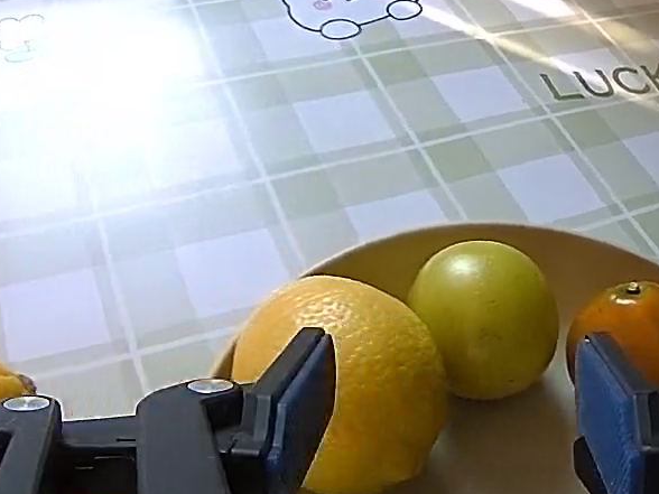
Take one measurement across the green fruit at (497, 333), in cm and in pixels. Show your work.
Real size ≈ 4.7 cm
Edges: (454, 244), (524, 390)
Size in the image = √((524 − 454)² + (390 − 244)²) = 162 px
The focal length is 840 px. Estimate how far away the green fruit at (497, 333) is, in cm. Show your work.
Depth = focal length × real size / size in the image = 840 × 4.7 / 162 = 24.4 cm
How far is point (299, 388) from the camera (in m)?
0.119
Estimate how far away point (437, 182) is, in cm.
32.4
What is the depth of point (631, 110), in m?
0.378
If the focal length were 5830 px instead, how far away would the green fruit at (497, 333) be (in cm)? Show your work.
Depth = focal length × real size / size in the image = 5830 × 4.7 / 162 = 169.1 cm
